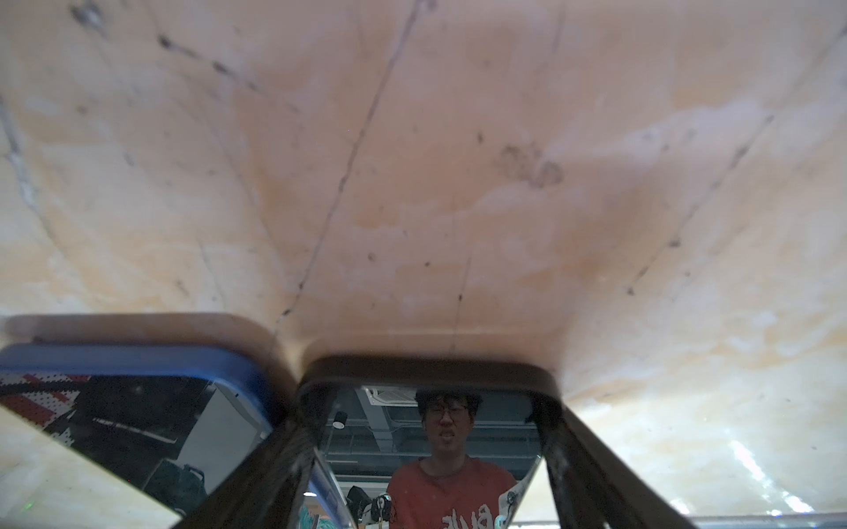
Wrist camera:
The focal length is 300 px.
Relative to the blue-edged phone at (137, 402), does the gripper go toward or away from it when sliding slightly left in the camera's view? Toward.
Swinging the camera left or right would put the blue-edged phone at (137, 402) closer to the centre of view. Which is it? Left.
